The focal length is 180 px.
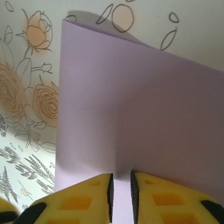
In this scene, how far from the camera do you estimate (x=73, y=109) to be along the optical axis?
95 mm

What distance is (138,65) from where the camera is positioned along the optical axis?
0.069 meters

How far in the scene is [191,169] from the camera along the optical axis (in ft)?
0.239

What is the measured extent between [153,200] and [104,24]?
0.068 meters

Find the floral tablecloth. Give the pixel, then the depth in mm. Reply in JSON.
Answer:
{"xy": [12, 84], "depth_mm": 118}

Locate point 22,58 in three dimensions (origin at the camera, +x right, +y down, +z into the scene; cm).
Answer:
(-5.0, -3.0, 10.4)

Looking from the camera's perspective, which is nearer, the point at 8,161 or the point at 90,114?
the point at 90,114

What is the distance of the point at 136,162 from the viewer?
0.086 m

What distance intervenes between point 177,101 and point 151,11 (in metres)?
0.032

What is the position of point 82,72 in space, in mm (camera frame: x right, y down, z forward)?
(-13, -18, 83)

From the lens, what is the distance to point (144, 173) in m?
0.085

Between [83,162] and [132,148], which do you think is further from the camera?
[83,162]

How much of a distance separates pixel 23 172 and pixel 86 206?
10.9 cm

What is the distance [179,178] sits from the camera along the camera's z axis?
0.253 ft

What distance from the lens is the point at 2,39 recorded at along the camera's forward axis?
106 mm

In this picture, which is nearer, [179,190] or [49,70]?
[179,190]

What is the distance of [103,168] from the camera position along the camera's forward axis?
99 millimetres

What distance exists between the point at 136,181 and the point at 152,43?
0.185ft
